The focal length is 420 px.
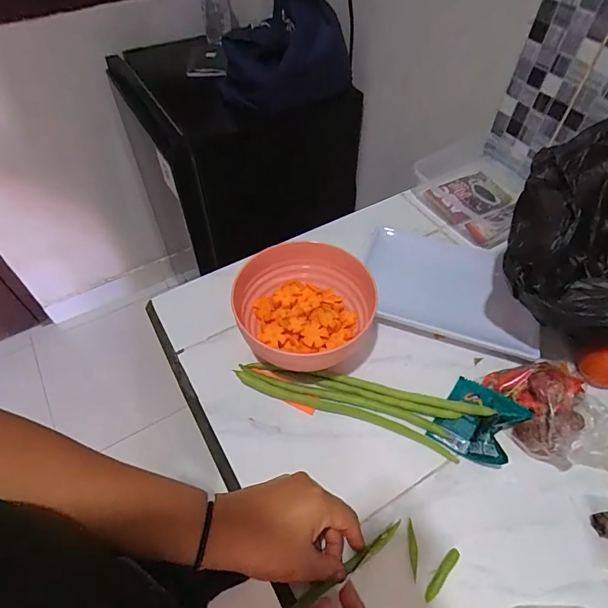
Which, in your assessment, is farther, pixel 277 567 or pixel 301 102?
pixel 301 102

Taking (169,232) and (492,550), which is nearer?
(492,550)

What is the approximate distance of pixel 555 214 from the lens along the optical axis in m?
0.373

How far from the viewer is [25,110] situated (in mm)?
1027

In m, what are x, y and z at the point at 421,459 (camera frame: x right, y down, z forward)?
(0.114, 0.150, 0.405)

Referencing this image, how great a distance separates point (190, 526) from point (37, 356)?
4.778 feet

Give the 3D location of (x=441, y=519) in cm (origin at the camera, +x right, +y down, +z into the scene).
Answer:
(12.2, 19.1, 37.1)

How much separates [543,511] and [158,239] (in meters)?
1.373

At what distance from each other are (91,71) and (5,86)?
0.246 m

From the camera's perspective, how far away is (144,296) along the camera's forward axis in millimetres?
1531

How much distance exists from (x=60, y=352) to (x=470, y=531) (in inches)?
60.34

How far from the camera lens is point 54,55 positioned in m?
0.859

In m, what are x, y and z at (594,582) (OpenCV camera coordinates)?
(0.236, 0.227, 0.341)

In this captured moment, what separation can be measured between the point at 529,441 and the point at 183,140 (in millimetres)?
761

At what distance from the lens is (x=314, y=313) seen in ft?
1.517

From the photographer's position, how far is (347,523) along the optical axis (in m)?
0.331

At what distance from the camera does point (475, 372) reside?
468 mm

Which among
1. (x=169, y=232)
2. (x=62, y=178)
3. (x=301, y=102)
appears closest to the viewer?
(x=301, y=102)

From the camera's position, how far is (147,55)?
40.83 inches

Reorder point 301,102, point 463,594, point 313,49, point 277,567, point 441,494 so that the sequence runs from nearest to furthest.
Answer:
point 277,567 → point 463,594 → point 441,494 → point 313,49 → point 301,102

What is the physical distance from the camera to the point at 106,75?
0.941 m

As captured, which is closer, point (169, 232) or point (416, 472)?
point (416, 472)

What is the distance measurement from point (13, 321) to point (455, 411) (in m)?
1.472
